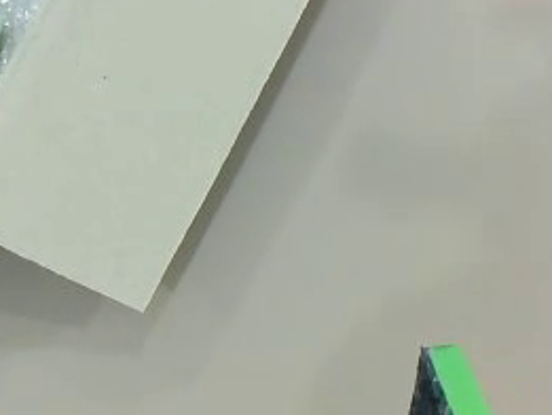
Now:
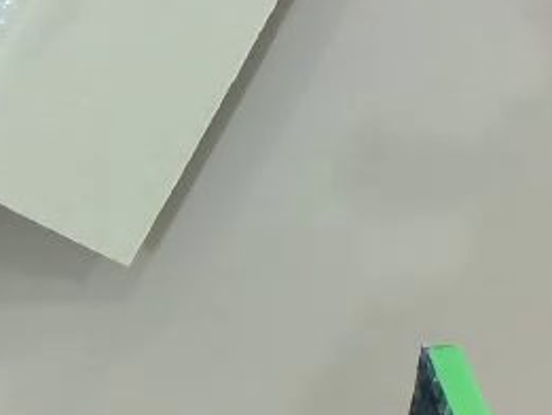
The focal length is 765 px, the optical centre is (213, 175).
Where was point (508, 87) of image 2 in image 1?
[508, 91]
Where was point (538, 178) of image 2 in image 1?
[537, 182]
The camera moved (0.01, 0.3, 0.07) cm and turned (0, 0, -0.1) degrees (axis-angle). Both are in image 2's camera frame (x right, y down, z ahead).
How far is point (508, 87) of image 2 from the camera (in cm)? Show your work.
Match in image 1: (508, 91)
Lens distortion: too large to triangulate
Depth ≈ 47.6 cm
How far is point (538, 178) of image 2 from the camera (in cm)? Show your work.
Match in image 1: (537, 182)
Lens distortion: too large to triangulate
Depth ≈ 47.2 cm
